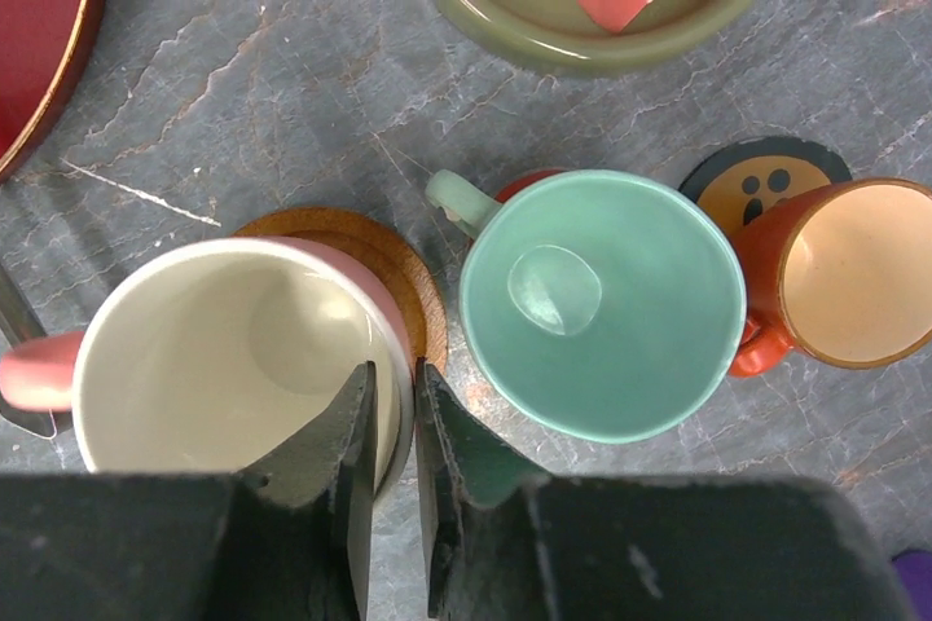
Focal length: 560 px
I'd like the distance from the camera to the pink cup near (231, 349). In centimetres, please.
19.0 cm
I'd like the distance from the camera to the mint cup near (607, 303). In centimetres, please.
23.8 cm
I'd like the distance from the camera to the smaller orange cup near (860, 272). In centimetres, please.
19.0 cm
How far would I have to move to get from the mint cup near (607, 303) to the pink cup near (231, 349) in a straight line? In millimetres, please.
154 mm
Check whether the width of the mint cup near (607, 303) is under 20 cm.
Yes
